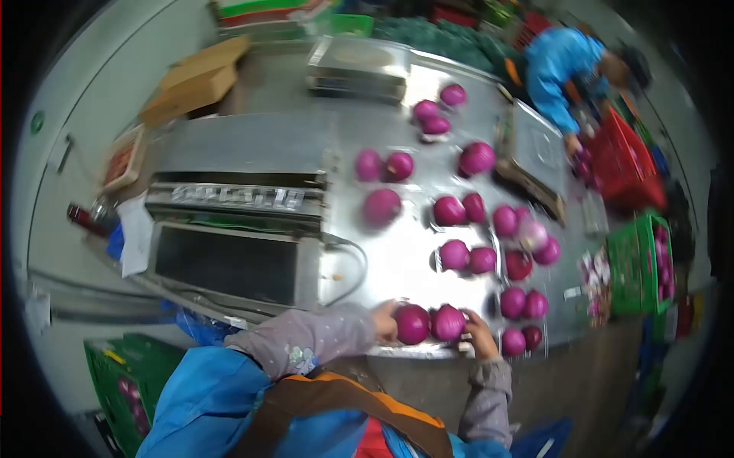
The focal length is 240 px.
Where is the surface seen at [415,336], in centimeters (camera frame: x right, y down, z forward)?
(9.7, 23.5, 44.8)

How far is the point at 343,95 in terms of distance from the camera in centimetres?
67.8

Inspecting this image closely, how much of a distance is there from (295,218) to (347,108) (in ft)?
1.516

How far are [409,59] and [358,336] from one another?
0.911 meters

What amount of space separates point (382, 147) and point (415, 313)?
21.08 inches

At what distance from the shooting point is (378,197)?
52.6cm

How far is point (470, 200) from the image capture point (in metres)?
0.576

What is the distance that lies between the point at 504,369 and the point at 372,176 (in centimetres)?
53.0

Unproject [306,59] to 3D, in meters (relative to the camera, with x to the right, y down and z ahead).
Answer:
(-0.208, -0.544, 0.618)

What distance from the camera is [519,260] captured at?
1.698ft

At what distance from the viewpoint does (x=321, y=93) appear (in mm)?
676

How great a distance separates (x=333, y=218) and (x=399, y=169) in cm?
20.7

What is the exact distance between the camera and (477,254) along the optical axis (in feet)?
1.724

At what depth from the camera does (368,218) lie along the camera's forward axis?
1.778 feet

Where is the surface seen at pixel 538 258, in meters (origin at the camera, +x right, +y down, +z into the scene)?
(0.447, 0.091, 0.499)

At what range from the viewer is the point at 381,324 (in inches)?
16.56

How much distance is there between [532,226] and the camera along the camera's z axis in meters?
0.492
